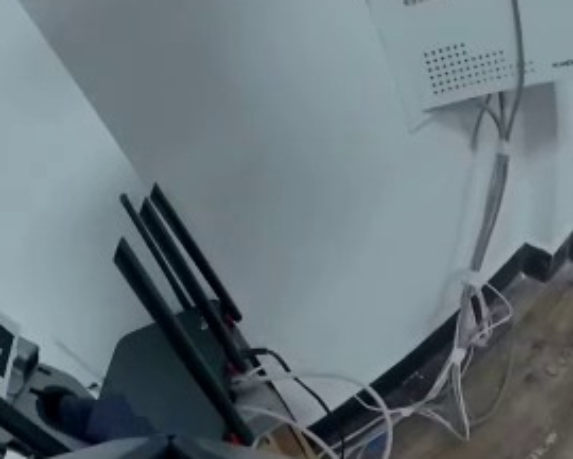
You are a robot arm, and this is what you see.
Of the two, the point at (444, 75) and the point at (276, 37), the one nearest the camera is the point at (276, 37).
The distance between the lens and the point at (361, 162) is 43.9 centimeters.
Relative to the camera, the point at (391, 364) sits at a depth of 63.7 centimeters.
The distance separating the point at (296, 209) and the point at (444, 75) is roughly 27.9 centimeters.
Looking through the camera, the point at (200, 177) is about 33.3 centimeters away.
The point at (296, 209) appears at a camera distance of 40.6 centimeters.
